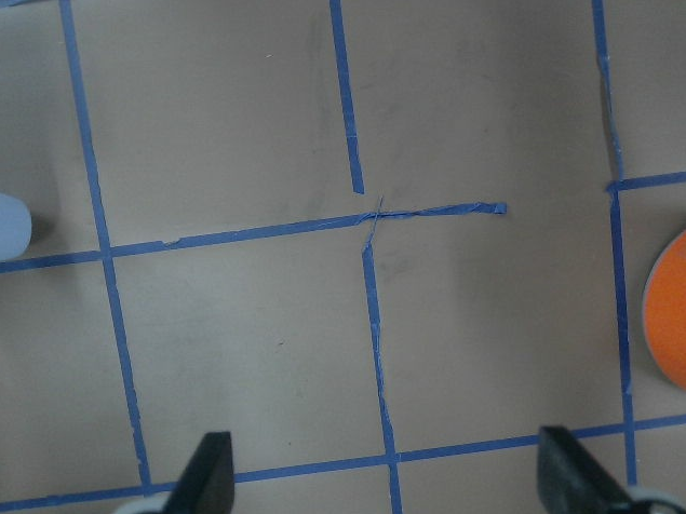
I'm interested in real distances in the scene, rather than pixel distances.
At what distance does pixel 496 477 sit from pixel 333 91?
0.409m

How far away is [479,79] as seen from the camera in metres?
0.460

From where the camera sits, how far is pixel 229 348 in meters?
0.485

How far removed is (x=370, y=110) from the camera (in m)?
0.463

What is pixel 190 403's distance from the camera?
490 mm

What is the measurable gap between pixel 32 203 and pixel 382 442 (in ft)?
1.329

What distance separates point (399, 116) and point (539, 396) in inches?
11.98

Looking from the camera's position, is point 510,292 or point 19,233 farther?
point 510,292

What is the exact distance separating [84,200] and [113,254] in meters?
0.057

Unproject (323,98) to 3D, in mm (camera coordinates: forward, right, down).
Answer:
(461, -18, -145)

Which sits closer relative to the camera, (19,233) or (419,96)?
(19,233)

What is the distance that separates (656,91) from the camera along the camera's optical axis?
0.463 meters

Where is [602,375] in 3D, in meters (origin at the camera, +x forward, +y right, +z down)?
(0.491, 0.255, 0.116)

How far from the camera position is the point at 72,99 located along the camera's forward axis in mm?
460

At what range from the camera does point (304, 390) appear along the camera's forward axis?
490 mm

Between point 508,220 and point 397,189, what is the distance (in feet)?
0.359

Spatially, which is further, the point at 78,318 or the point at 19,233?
the point at 78,318

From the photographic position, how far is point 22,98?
1.507 ft

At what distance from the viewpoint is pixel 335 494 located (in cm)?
50.1

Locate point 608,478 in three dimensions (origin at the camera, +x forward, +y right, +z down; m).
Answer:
(0.114, 0.061, 0.051)

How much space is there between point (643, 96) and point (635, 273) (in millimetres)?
166
